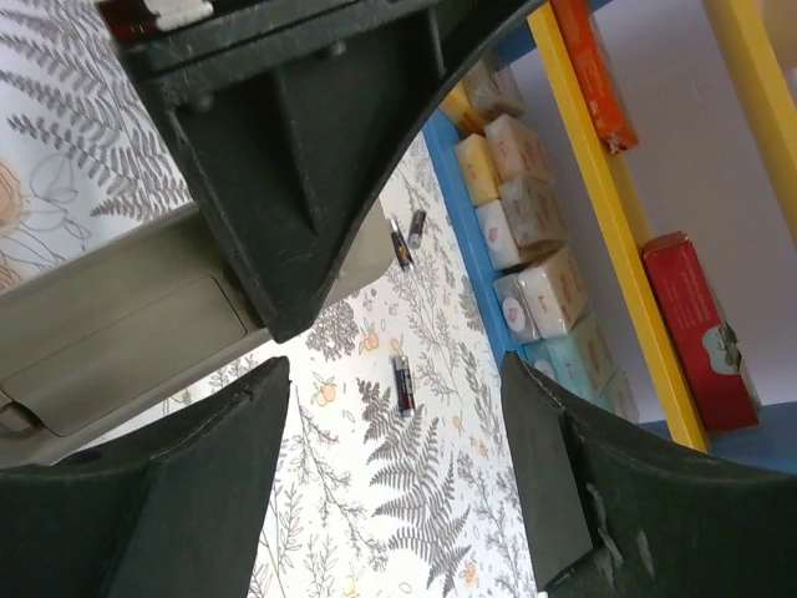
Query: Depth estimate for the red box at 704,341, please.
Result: ~17.4in.
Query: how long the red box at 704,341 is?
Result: ~7.5in.
